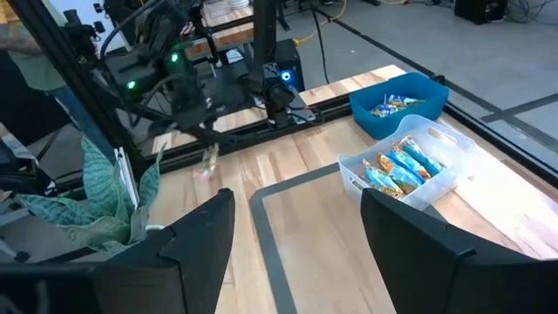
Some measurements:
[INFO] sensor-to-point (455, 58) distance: 2.44 meters
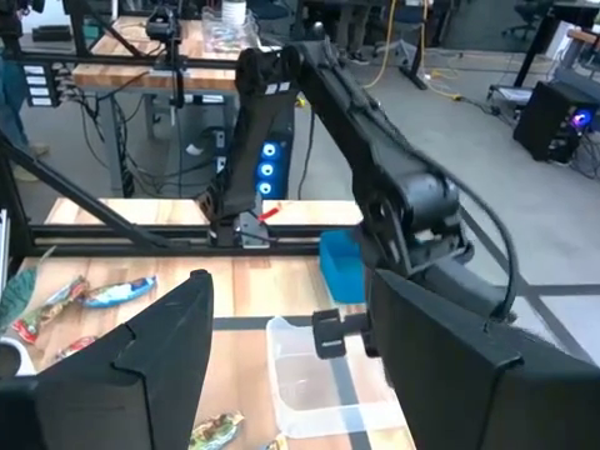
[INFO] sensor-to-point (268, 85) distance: 0.47 meters
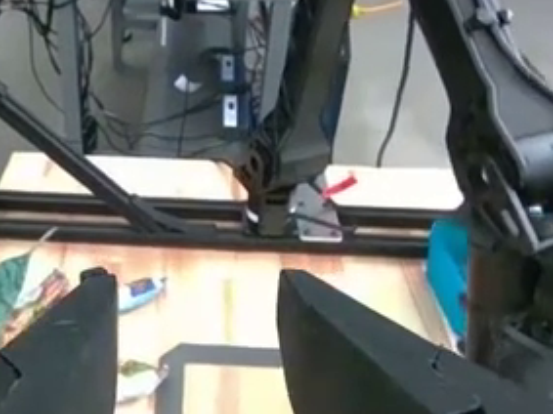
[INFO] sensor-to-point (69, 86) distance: 1.73 meters
